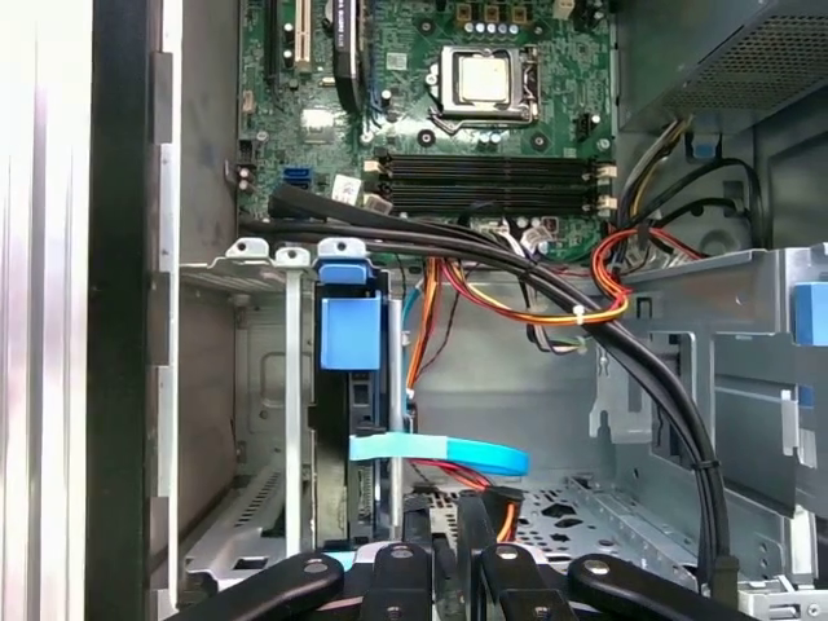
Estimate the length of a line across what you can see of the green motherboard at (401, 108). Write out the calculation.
Real span ≈ 24.3 cm
Opposite edges: (239, 108), (610, 108)
Span in the image = 610 − 239 = 371 px
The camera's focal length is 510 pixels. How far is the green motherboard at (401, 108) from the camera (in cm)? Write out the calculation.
Depth = focal length × real span ÷ span in the image = 510 × 24.3 ÷ 371 = 33.4 cm
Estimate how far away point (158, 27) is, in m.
0.174
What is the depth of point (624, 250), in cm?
32.4
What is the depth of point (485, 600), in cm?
10.4
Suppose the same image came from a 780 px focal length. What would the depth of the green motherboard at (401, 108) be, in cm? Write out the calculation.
Depth = focal length × real span ÷ span in the image = 780 × 24.3 ÷ 371 = 51.1 cm
